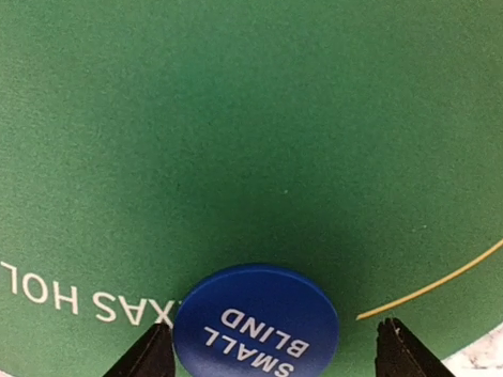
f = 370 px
Input: In the gripper's own coordinates, how far up or down is the blue button from its approach axis?
Output: up: 0.4 cm
Input: Give the depth of the blue button relative to the camera.
[A] 5.8 cm [B] 9.5 cm
Output: [B] 9.5 cm
Input: Where is the blue button left-right relative to the gripper fingers, and how far?
Output: left: 0.6 cm
